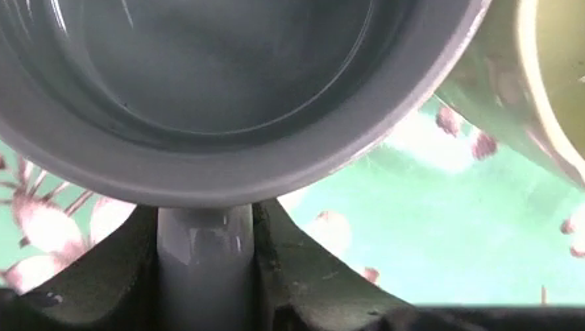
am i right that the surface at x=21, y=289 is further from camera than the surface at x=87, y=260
Yes

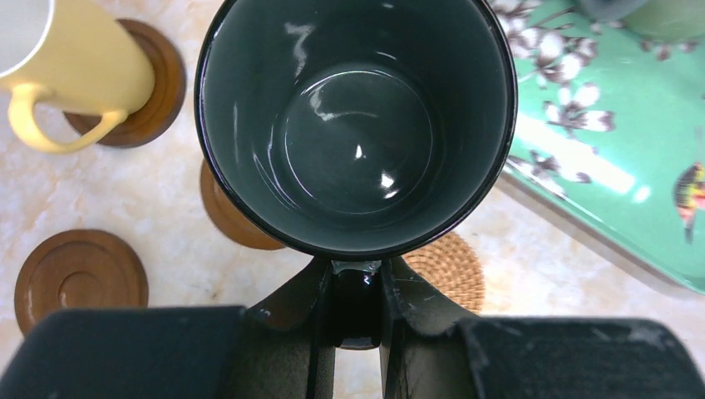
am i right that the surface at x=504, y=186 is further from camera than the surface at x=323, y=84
Yes

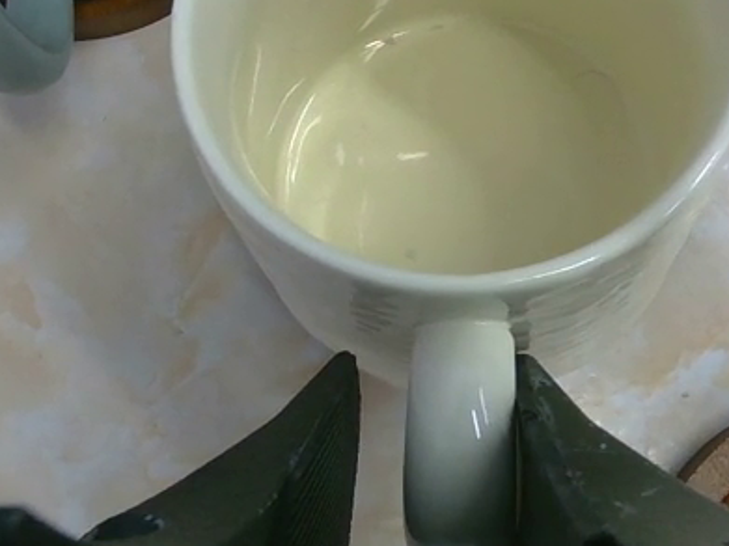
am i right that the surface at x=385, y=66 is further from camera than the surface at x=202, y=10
Yes

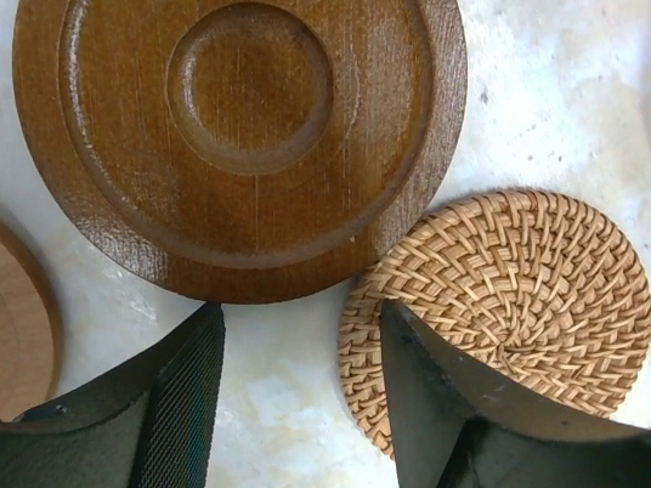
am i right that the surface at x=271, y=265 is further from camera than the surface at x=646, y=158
No

